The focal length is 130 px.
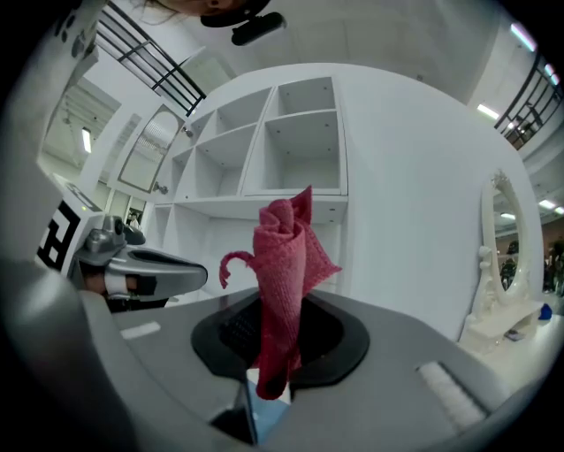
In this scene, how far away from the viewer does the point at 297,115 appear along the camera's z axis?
365 millimetres

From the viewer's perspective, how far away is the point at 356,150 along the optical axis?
0.52 meters

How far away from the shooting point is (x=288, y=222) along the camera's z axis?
10.5 centimetres

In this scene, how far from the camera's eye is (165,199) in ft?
2.17

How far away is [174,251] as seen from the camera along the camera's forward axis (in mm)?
522

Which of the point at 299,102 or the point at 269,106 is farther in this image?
the point at 299,102

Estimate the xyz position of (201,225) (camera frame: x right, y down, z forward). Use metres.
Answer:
(-0.429, -0.003, 0.658)

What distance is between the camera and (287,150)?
545mm

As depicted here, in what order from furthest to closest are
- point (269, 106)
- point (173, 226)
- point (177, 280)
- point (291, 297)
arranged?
point (173, 226), point (269, 106), point (177, 280), point (291, 297)

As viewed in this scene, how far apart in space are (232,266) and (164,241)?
0.33m

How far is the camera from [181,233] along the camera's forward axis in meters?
0.55

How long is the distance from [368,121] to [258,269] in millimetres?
876

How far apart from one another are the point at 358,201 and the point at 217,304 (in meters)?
0.56

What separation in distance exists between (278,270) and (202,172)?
0.76 meters

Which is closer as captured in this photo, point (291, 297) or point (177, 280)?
point (291, 297)

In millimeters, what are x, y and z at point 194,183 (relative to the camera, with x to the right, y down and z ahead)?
(-442, -213, 593)

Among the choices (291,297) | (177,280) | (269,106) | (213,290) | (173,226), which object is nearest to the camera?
(291,297)

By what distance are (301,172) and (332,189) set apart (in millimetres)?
346

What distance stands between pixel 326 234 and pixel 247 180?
33.6 cm

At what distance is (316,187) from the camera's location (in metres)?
0.54

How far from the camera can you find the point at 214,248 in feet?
2.16

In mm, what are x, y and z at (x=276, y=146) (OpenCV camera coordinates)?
(-25, -330, 504)
